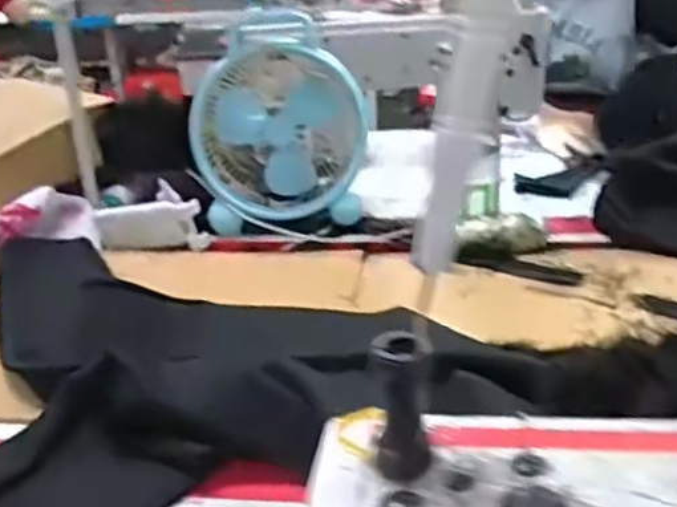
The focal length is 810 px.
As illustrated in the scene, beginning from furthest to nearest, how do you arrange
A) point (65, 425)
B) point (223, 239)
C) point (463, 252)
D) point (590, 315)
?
point (223, 239) → point (463, 252) → point (590, 315) → point (65, 425)

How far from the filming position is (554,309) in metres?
0.795

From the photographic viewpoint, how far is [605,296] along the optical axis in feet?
2.685

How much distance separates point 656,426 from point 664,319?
566 millimetres

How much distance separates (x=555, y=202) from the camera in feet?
3.458

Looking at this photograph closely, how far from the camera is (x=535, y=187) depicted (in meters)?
1.114

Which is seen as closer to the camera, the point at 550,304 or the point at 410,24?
the point at 550,304

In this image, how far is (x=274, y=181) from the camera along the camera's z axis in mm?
1064

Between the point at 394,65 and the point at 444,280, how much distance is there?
0.438 meters

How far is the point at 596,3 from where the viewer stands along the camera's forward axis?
147.7cm

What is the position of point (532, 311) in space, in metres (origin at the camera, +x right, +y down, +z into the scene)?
(0.189, 0.057, 0.792)

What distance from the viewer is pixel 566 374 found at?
22.33 inches

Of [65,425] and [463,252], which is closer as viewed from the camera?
[65,425]

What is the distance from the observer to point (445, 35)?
114.0cm

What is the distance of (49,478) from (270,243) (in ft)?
1.659

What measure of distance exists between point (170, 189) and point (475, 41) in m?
0.465

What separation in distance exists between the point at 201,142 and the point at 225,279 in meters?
0.213

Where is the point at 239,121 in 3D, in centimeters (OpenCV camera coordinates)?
(-12.7, -16.8, 104.1)

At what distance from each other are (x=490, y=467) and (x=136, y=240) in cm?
82.3

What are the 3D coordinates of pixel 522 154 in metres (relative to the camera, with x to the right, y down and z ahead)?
(0.269, -0.144, 1.209)

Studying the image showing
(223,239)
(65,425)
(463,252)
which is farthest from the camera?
(223,239)

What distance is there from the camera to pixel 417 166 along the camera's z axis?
42.77 inches

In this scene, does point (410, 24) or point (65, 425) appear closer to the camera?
point (65, 425)
